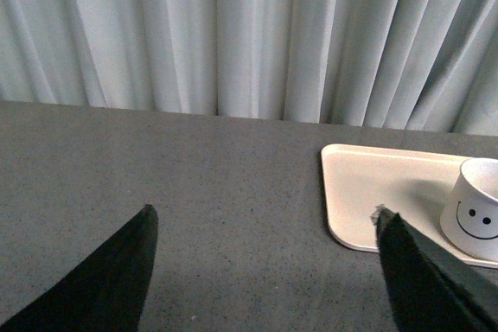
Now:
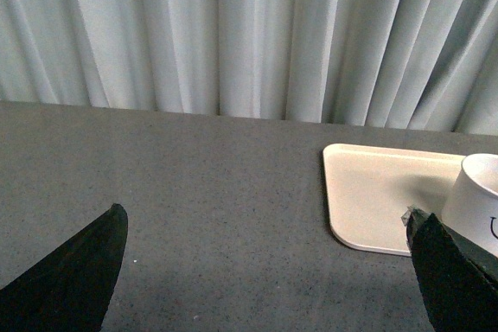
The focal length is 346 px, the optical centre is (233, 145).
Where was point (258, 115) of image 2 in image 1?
[256, 115]
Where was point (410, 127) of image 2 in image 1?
[407, 127]
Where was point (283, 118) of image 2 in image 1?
[281, 118]
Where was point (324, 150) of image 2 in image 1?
[322, 150]
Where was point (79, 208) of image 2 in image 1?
[77, 209]
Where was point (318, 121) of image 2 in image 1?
[316, 121]
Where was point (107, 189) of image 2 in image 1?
[105, 190]
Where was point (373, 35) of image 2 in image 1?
[371, 35]
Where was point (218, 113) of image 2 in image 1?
[216, 113]
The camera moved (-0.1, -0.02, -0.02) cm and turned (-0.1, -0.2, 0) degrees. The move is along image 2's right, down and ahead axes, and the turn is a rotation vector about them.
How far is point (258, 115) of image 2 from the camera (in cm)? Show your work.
Same point in image 1: (256, 115)
Lens distortion: small
Without the rotation = (256, 115) rotated by (0.1, 0.2, 0) degrees = (257, 114)
Disparity in x = 257 - 258 = -1 px, too small to triangulate
Depth: about 71.2 cm
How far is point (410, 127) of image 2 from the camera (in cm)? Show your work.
Same point in image 1: (407, 127)
Lens distortion: small
Without the rotation = (407, 127) rotated by (0.1, 0.2, 0) degrees = (409, 126)
Disparity in x = 409 - 410 = -1 px, too small to triangulate
Depth: about 67.8 cm
